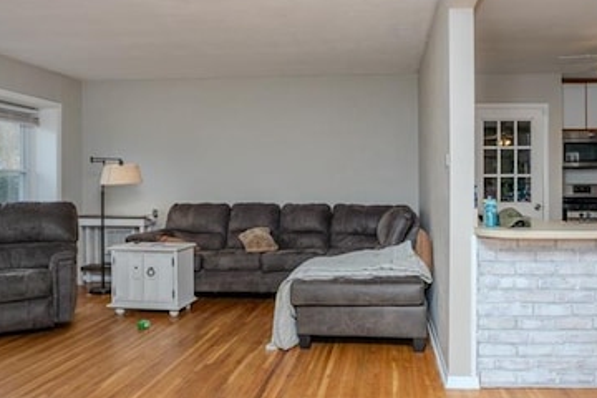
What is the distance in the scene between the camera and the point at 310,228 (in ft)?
18.4

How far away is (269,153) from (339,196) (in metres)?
1.01

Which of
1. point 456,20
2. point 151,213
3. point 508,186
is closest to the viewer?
point 456,20

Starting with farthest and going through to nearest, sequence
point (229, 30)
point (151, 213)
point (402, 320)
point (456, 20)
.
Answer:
point (151, 213) → point (229, 30) → point (402, 320) → point (456, 20)

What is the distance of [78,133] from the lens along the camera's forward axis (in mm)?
6549

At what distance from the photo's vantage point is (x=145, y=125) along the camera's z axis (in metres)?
6.49

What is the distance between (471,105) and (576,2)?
133 centimetres

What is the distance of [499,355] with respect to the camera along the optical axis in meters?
2.84

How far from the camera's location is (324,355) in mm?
3532

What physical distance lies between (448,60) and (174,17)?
2.22 metres

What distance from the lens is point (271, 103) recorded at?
20.2 feet

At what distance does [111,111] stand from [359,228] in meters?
3.48

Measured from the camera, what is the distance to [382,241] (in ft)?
15.7

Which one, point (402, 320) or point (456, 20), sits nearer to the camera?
point (456, 20)

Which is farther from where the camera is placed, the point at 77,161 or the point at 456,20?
the point at 77,161

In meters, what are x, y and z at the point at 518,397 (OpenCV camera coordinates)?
(1.24, 1.12, 2.70)

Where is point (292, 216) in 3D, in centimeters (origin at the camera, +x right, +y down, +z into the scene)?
(-4, 20, 571)

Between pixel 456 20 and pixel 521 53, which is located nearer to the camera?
pixel 456 20

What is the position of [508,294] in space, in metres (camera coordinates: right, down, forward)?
(1.25, 0.56, 2.83)

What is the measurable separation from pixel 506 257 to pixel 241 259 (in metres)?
3.14

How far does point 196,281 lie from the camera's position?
5.44 metres

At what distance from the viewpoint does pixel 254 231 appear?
18.3 feet

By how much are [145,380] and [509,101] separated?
4569 millimetres
